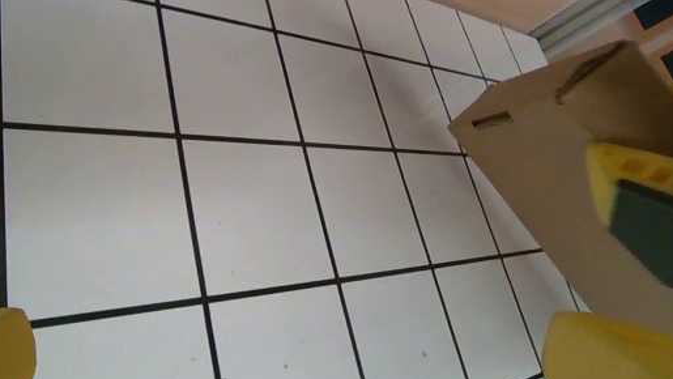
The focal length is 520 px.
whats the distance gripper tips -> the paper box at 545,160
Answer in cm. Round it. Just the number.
24
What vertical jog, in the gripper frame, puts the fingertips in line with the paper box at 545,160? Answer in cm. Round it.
down: 6
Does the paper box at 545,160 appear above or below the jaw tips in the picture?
above
